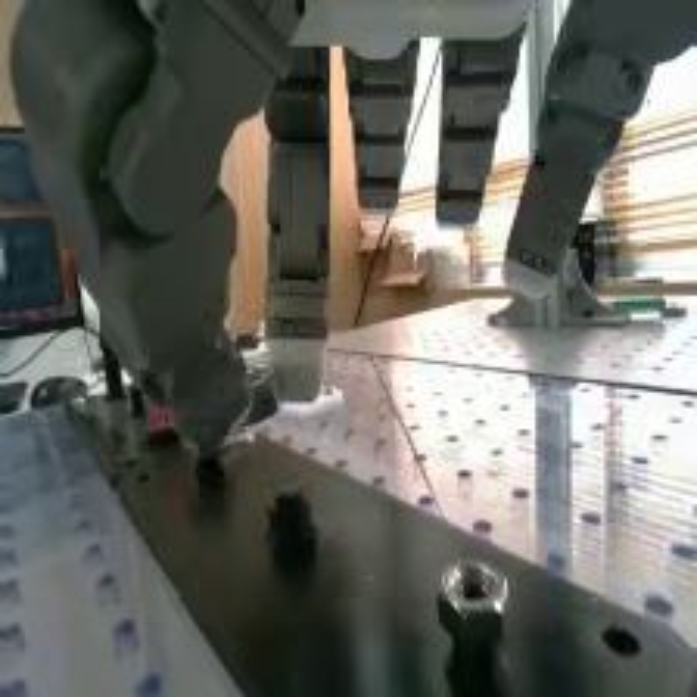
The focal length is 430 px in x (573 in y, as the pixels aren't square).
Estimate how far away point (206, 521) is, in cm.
14.9
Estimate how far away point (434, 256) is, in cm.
303.3
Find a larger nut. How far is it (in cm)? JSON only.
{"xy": [474, 595], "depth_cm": 8.7}
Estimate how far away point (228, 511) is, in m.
0.154
